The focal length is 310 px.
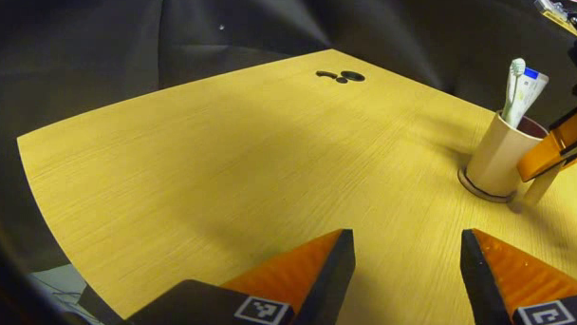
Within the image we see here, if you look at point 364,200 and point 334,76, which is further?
point 334,76

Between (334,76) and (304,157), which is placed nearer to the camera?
(304,157)

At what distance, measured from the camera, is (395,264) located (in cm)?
24.8

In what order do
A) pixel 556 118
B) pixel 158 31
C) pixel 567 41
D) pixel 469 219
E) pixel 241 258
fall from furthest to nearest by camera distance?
pixel 158 31 → pixel 556 118 → pixel 567 41 → pixel 469 219 → pixel 241 258

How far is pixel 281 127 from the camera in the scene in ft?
1.349

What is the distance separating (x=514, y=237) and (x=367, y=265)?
17.9cm

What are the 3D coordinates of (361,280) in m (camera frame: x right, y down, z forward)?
(0.049, 0.113, 0.233)

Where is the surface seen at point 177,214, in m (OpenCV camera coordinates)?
(-0.106, 0.057, 0.268)

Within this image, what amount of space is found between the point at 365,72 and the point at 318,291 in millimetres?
645

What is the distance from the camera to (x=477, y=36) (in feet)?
1.608

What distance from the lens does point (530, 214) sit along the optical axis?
0.299m

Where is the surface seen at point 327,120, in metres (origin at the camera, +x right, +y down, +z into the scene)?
(0.059, -0.071, 0.447)

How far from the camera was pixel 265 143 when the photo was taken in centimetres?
37.8

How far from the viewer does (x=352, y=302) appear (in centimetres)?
21.5

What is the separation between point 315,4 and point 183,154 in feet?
1.810

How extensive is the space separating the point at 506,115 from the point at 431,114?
0.820 ft

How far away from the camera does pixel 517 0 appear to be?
37.5 centimetres

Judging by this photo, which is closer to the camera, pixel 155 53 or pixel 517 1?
pixel 517 1

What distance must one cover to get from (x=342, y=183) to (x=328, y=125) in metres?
0.134

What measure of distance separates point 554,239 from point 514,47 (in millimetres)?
465

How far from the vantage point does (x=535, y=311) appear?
0.205 ft

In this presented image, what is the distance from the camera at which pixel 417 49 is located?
0.615 meters

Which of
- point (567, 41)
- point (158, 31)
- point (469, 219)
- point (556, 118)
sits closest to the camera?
point (469, 219)
